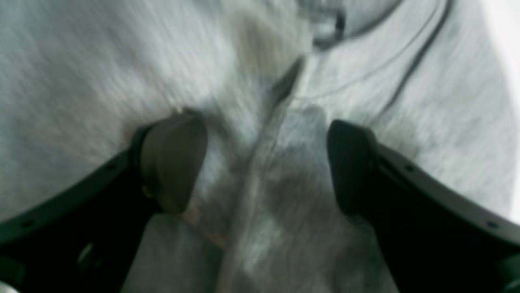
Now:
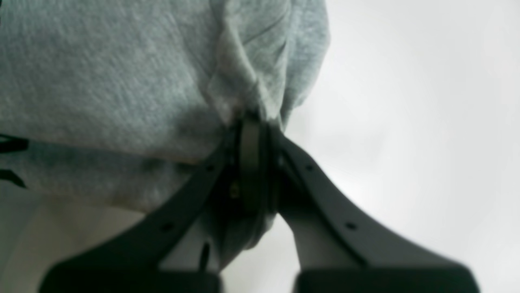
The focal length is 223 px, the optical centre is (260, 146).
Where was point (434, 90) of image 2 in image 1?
out of view
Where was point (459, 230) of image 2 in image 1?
out of view
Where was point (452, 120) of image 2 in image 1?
out of view
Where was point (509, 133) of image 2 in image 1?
out of view
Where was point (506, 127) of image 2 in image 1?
out of view
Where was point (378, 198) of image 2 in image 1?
out of view
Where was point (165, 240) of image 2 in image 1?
on the gripper
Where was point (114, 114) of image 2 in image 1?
out of view
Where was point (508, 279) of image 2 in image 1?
out of view
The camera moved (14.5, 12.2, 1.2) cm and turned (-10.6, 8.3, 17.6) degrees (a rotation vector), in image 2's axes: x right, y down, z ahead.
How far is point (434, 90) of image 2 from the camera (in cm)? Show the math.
Same point in image 1: out of view, so can't triangulate
Estimated depth ≈ 21.8 cm
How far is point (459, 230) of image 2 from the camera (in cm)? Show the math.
Same point in image 1: out of view, so can't triangulate
Estimated depth ≈ 22.2 cm
